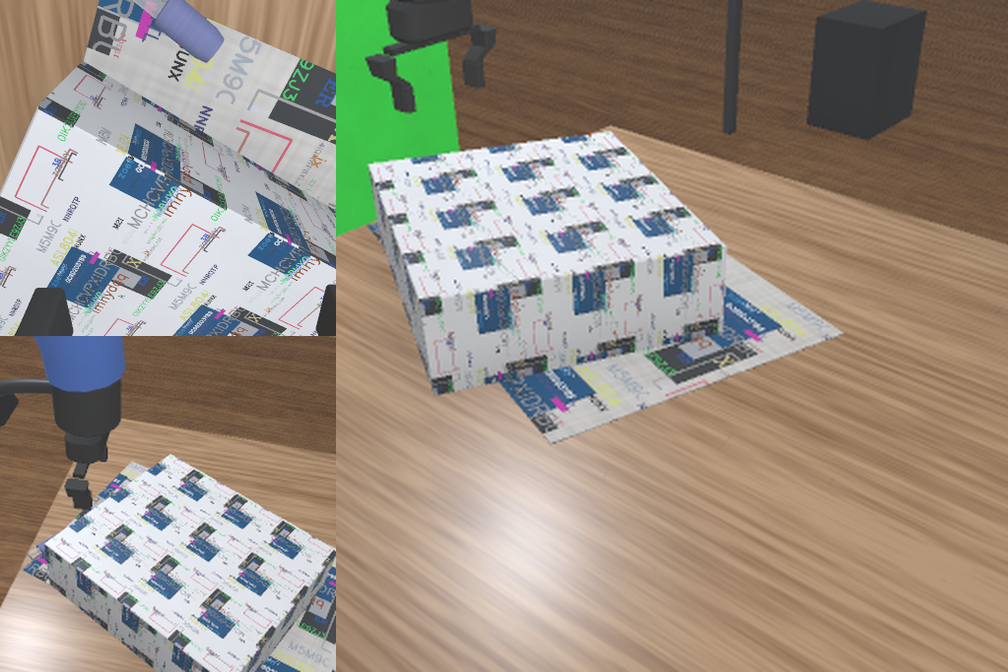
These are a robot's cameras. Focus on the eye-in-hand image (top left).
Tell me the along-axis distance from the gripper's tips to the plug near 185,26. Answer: Looks like 114 mm.
